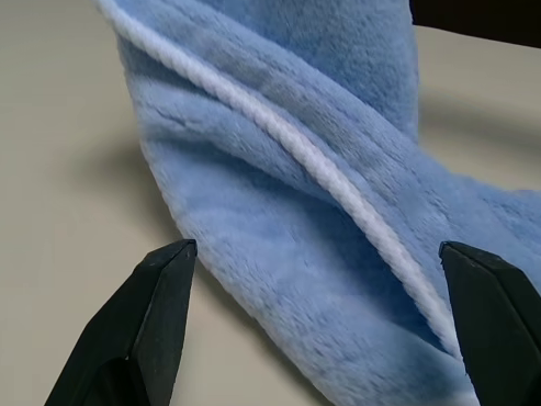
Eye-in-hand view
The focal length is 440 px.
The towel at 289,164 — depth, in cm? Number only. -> 15.4
